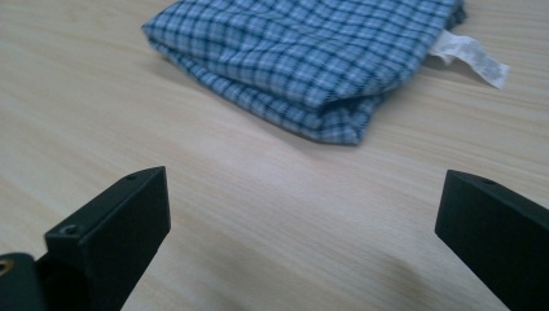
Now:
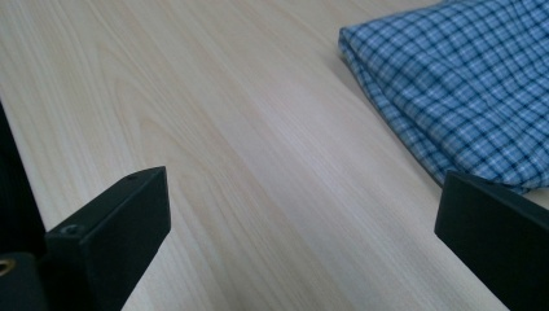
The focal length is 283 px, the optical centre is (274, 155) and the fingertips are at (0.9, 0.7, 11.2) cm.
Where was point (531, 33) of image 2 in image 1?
out of view
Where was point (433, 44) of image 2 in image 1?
[231, 2]
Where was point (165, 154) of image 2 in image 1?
out of view
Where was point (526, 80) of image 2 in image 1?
[336, 2]
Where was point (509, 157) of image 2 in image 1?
[335, 70]
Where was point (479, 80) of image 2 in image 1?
[291, 17]
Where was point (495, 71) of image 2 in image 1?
[303, 4]
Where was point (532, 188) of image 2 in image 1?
[380, 93]
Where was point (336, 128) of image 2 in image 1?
[167, 126]
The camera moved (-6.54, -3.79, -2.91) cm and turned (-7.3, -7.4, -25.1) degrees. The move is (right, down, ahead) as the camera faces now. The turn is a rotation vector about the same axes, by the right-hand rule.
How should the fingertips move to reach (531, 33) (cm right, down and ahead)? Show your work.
In image 1: out of view, so can't triangulate
Depth by eye ≈ 19.8 cm
Right of the camera ≈ 18.2 cm
Down from the camera ≈ -8.6 cm
From the fingertips = (right, down, depth) − fingertips = (18.2, -8.6, 19.8) − (0.9, 0.7, 11.2) = (17.3, -9.3, 8.6) cm
Would the fingertips close on that exact spot? no
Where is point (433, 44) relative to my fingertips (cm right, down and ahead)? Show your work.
In image 1: (231, 2)
Lens distortion: small
Without the rotation = (231, 2) rotated by (7.3, 7.4, 25.1) degrees = (348, -44)
Shift in y = -44 − 44 = -88 px
Pixels from centre = -44 − 155 = -199 px
Depth = (focal length × move down − pixels from centre × move ahead) / shift = (283 × (-3.79) − (-199) × (-2.91)) / (-88) = (-1072.57 − 579.09) / (-88) = -1651.66 / (-88) = 18.8 cm
Right of the camera = (x − centre x) × depth / focal length = (433 − 274) × 18.8 / 283 = 10.6 cm
Down from the camera = (y − centre y) × depth / focal length = (44 − 155) × 18.8 / 283 = -7.4 cm
From the fingertips = (right, down, depth) − fingertips = (10.6, -7.4, 18.8) − (0.9, 0.7, 11.2) = (9.7, -8.1, 7.6) cm
Would the fingertips close on that exact spot? no
